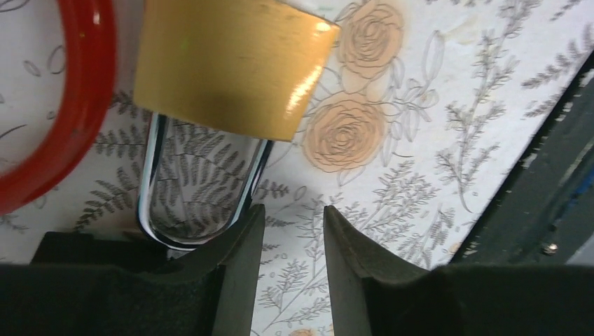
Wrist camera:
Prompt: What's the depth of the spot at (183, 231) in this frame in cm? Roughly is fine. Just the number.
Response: 15

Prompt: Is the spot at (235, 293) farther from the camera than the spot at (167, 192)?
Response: no

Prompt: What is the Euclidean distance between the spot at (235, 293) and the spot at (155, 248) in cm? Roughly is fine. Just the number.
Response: 7

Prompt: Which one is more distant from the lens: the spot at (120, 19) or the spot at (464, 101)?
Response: spot at (464, 101)

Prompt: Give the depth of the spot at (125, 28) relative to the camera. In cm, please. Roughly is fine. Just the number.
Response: 9

